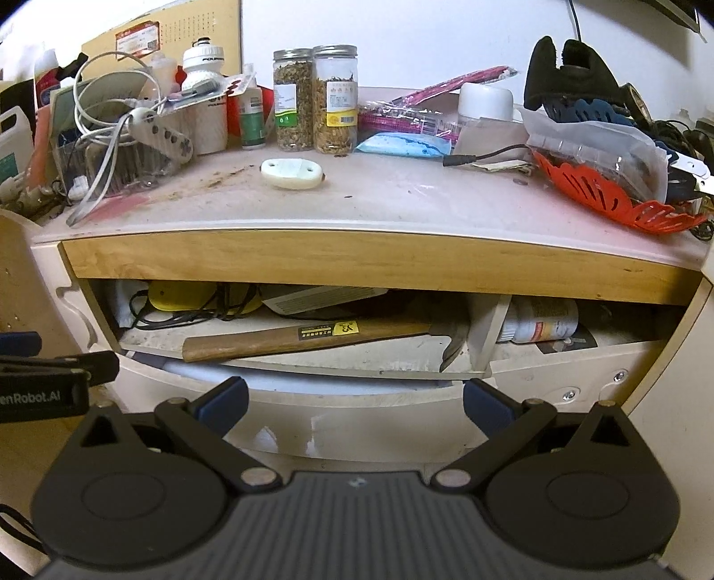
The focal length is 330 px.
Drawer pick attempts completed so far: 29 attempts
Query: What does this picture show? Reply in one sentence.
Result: A black gripper with blue fingertips faces a cluttered white tabletop with jars, bottles and cables on it, above open drawers, one of which holds a wooden-handled hammer.
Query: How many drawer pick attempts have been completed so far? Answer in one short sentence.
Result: 29 attempts have been completed so far.
Query: Find the depth of the hammer at column 312, row 338. Report lengths in mm. Tell me briefly.
Result: Depth: 351 mm.
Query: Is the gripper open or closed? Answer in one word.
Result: Open
Query: whether the spot at pixel column 549, row 168 is farther from the viewer than the spot at pixel column 219, row 446
Result: Yep.
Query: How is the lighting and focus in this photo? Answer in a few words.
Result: Well lit and mostly sharp.
Query: Let me know the depth of the desktop at column 401, row 205. Report lengths in mm. Tell me briefly.
Result: Depth: 254 mm.
